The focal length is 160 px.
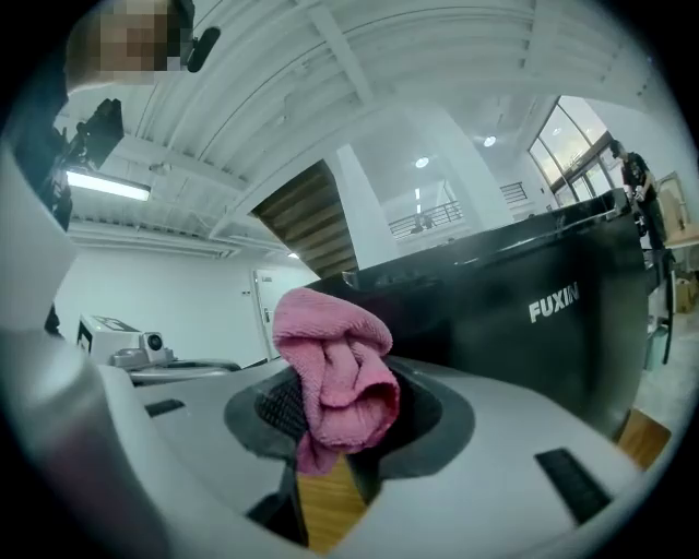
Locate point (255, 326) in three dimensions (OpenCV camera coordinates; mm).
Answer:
(-1859, 1028, 3017)

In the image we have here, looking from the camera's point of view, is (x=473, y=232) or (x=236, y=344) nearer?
(x=473, y=232)

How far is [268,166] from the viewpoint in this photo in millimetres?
1542

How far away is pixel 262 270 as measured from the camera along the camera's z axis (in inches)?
140.39

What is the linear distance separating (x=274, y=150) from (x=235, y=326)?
2.905m

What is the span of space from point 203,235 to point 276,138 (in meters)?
2.116

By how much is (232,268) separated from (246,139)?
8.054ft

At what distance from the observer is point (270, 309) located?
3.458 meters

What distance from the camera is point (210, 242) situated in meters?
2.216

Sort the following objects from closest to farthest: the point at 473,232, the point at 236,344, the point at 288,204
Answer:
the point at 473,232
the point at 288,204
the point at 236,344

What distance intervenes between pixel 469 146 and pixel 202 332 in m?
3.817

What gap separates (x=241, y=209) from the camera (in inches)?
73.19

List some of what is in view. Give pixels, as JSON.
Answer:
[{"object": "fridge", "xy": [525, 318]}, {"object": "pink cloth", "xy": [334, 376]}]

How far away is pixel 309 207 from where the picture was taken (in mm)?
2203

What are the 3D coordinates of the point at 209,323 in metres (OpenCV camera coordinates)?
(-2.299, 0.794, 2.231)

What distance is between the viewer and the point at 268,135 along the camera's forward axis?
1259 mm

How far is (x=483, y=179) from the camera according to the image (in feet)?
2.426

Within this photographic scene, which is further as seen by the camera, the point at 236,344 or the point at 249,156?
the point at 236,344
